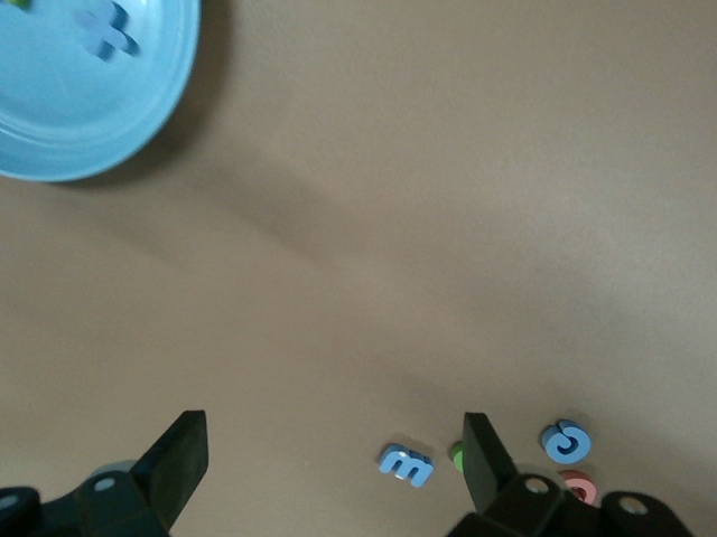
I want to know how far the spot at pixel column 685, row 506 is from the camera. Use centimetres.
It's 33.7 cm away.
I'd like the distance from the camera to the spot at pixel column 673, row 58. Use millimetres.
About 236 mm from the camera.
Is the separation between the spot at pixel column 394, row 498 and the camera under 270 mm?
No.
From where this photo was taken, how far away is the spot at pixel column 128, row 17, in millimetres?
Depth: 234 mm.
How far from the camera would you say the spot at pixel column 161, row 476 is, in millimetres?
Approximately 118 mm.
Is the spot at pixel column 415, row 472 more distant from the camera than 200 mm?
Yes.
